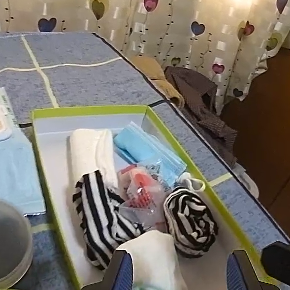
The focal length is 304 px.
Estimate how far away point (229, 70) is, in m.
0.978
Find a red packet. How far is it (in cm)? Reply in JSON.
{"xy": [139, 188], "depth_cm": 27.2}
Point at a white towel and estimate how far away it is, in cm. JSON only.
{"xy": [92, 152], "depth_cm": 29.8}
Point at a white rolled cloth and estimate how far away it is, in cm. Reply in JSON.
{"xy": [157, 271], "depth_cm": 19.5}
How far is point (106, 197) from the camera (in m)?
0.235
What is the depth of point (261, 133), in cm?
110.0
